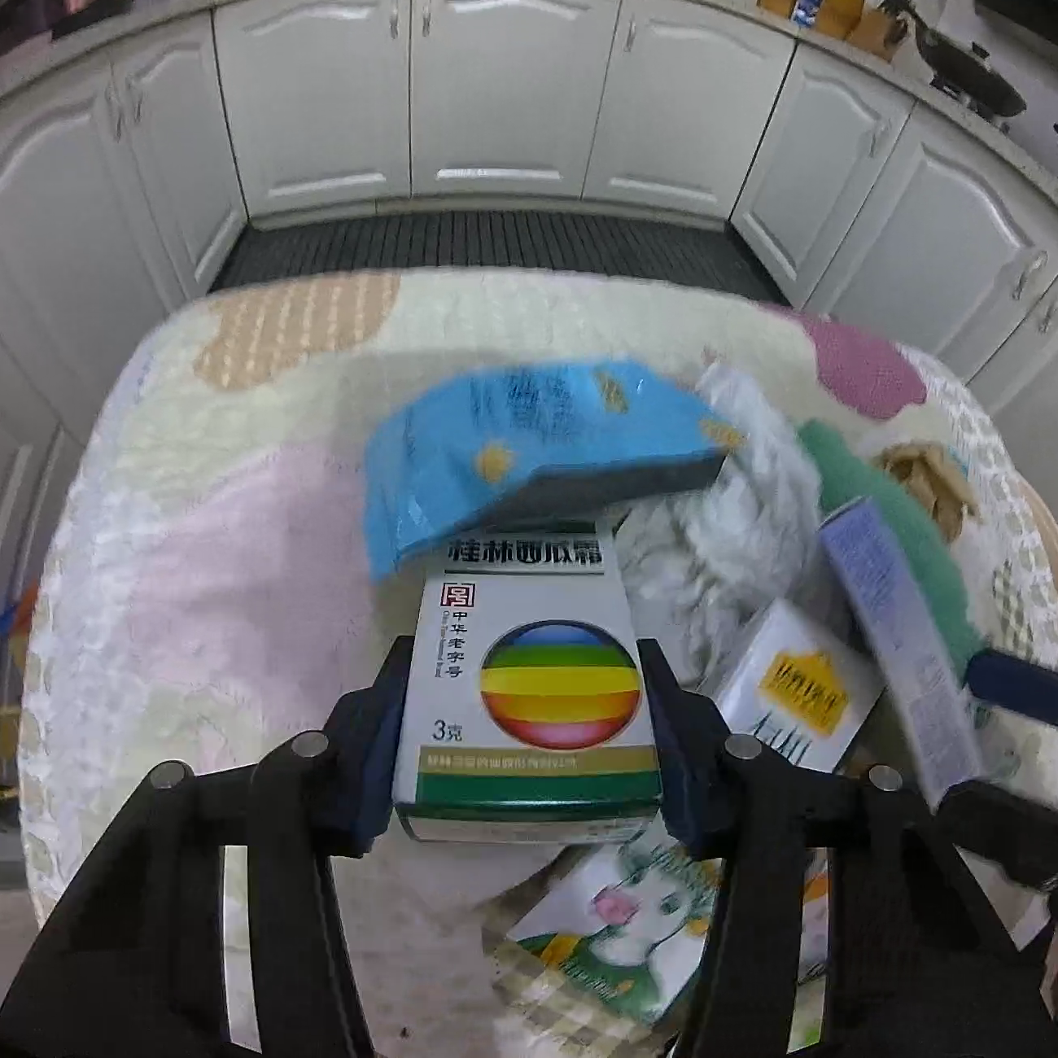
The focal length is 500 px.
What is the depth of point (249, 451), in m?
0.179
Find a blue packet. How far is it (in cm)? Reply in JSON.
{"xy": [498, 446], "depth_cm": 13.8}
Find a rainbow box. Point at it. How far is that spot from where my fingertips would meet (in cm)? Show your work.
Where the fingertips would meet: at (524, 662), depth ~ 13.1 cm
Rainbow box: at (525, 729), depth ~ 9.3 cm
Forward = object depth - fingertip depth = 9.3 - 13.1 = -3.8 cm
Right of the fingertips ~ 0.0 cm
Down from the fingertips ~ 0.4 cm
Distance = sqrt(forward**2 + right**2 + down**2) = sqrt((-3.8)**2 + 0.0**2 + 0.4**2) = 3.8 cm
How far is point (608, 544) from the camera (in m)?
0.137
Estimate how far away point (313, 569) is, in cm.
16.2
